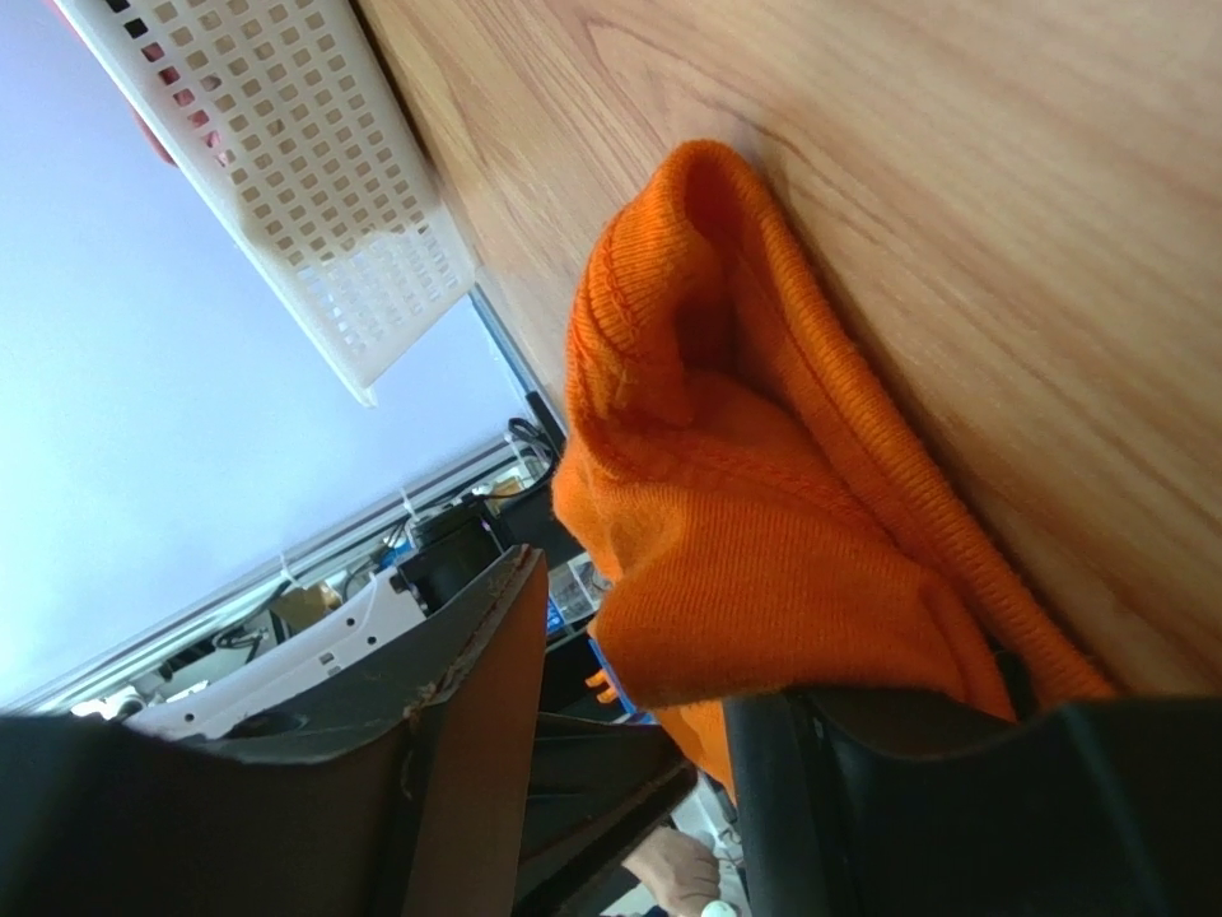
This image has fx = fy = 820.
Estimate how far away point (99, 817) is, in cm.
3.3
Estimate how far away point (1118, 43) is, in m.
0.045
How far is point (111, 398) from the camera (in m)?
0.720
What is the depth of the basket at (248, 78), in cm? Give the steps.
Real size ≈ 10.9 cm
Edges: (209, 205), (382, 73)
Size in the image = sqrt((382 - 209)^2 + (205 - 73)^2) = 218 px
Depth = focal length * real size / size in the image = 820 * 10.9 / 218 = 41.0 cm
